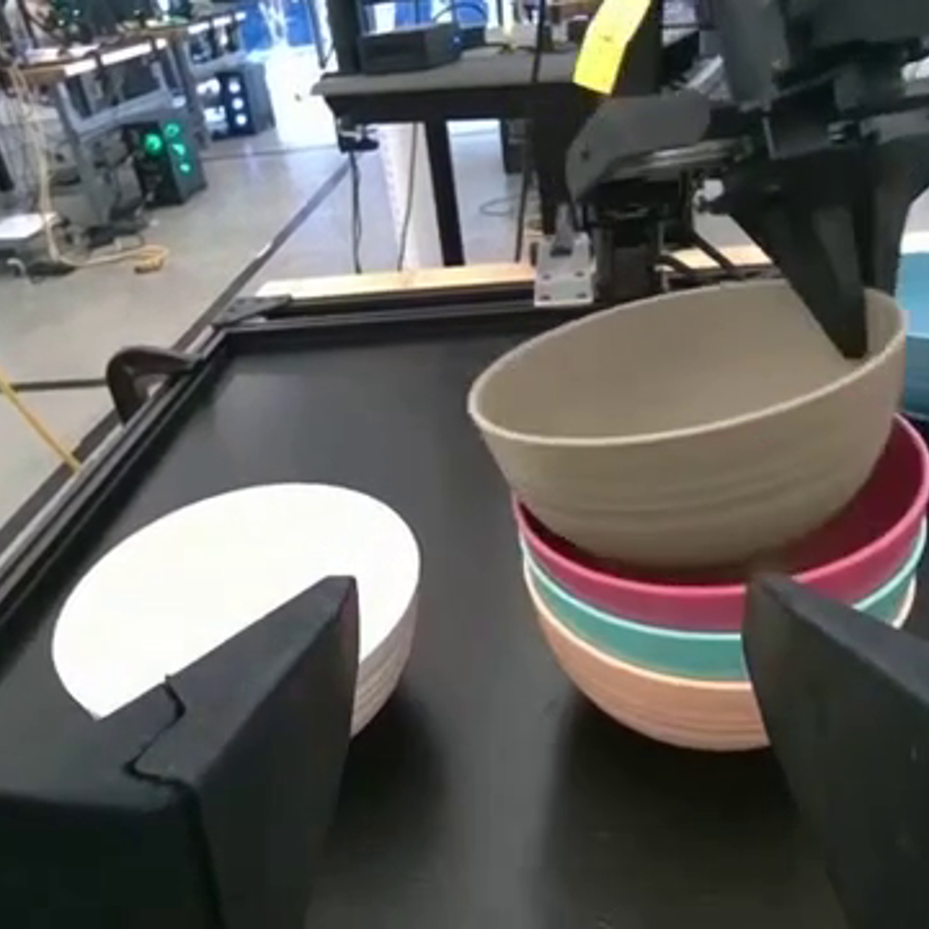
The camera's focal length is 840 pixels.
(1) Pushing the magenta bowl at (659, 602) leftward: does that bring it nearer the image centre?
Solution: yes
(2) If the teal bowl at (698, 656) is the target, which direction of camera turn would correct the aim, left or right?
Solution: right
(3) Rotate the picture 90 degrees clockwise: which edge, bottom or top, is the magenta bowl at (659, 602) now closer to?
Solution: bottom
